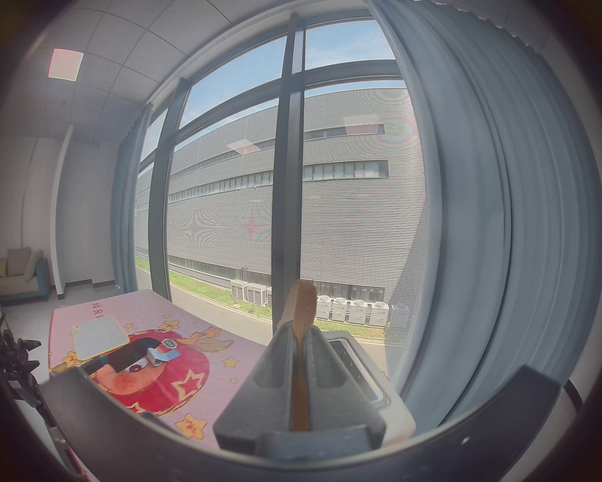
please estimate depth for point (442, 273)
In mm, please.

The depth is 366 mm.

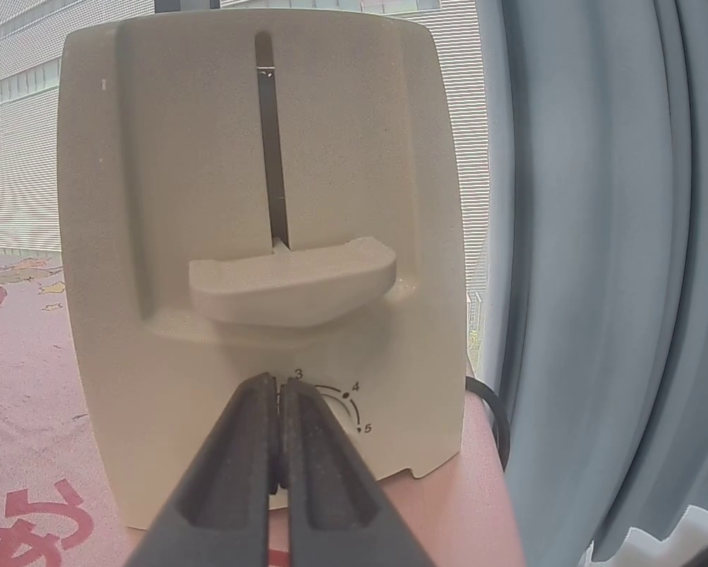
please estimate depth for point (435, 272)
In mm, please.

The depth is 116 mm.

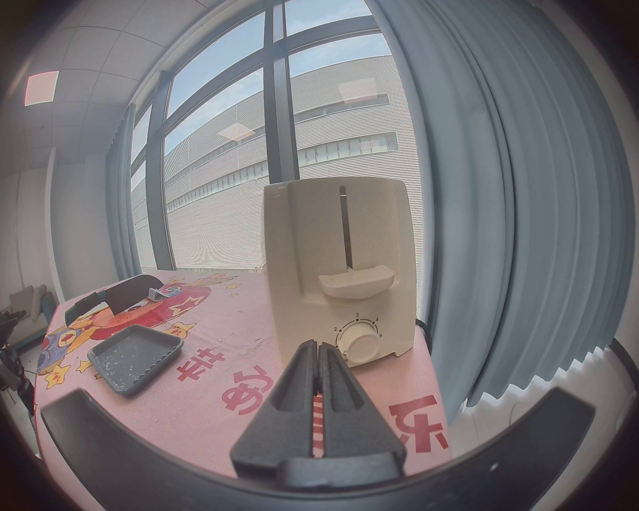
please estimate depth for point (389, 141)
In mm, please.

The depth is 608 mm.

